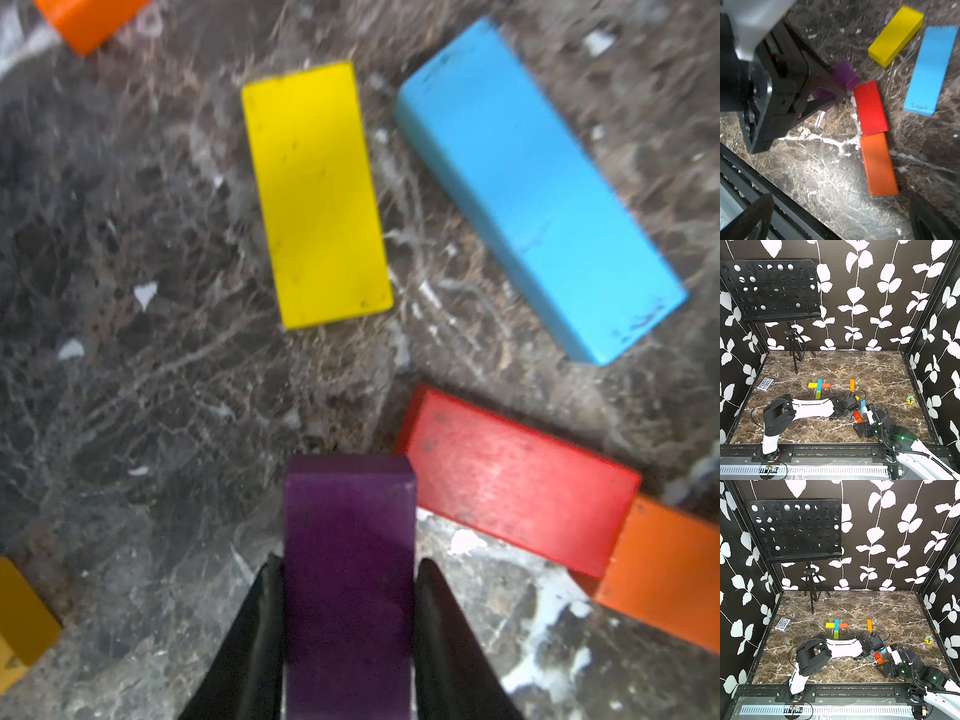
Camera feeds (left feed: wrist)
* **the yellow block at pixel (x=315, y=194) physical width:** 30 millimeters
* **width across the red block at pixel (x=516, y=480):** 29 millimeters
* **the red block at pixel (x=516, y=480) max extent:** 62 millimeters
